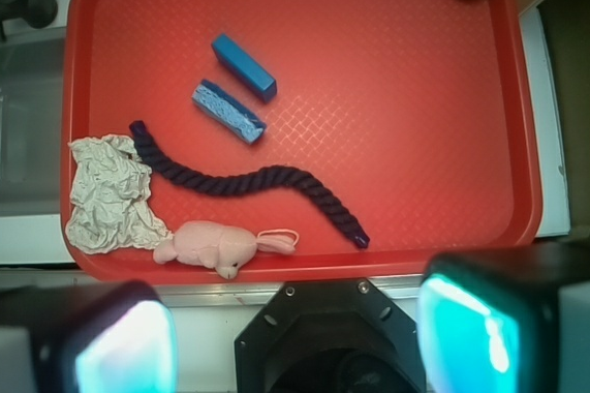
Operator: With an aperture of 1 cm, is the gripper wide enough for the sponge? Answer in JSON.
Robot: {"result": false}
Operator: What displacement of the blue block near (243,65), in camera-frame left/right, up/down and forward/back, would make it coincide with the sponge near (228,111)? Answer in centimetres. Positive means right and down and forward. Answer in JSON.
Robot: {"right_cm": -1.2, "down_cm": 3.8, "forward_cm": 0.0}
